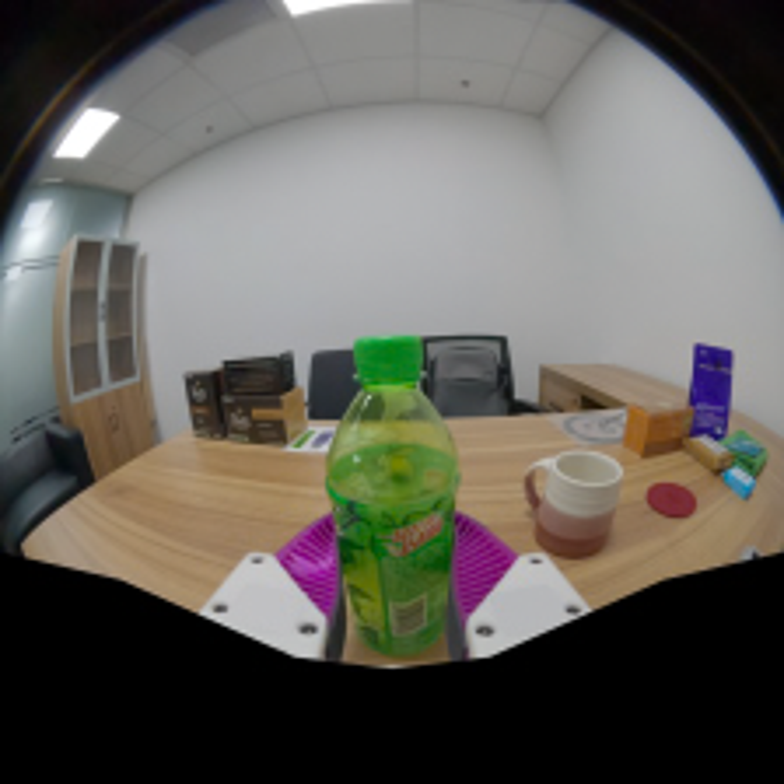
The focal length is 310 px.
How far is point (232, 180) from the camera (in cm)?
148.3
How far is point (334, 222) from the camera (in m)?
1.53
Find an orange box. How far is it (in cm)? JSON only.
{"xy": [645, 435], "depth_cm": 35.9}
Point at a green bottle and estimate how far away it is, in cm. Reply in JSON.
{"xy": [393, 477], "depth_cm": 9.6}
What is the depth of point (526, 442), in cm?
49.5
